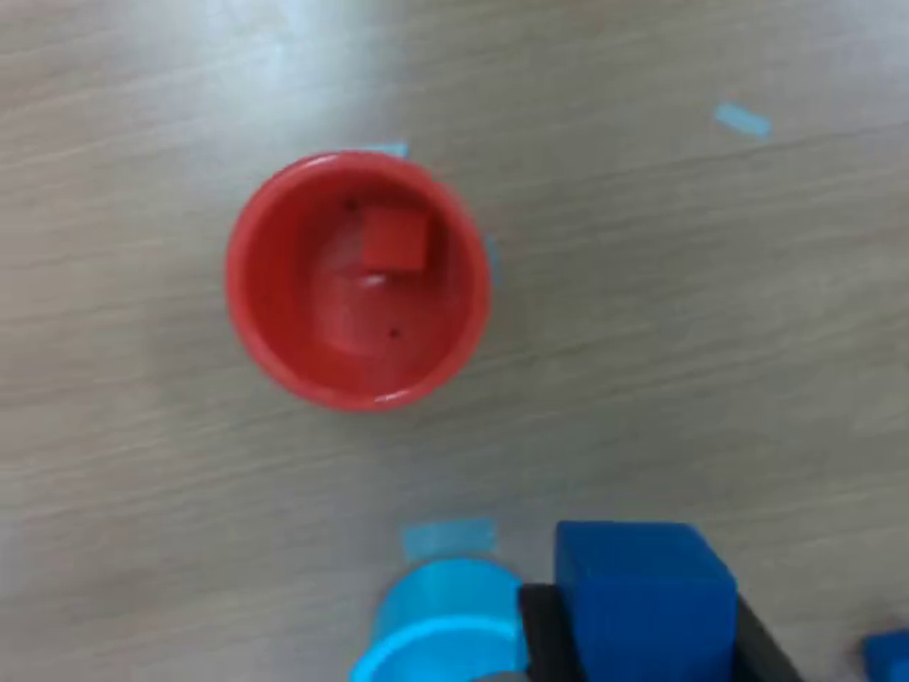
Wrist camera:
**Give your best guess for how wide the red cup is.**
9.4 cm

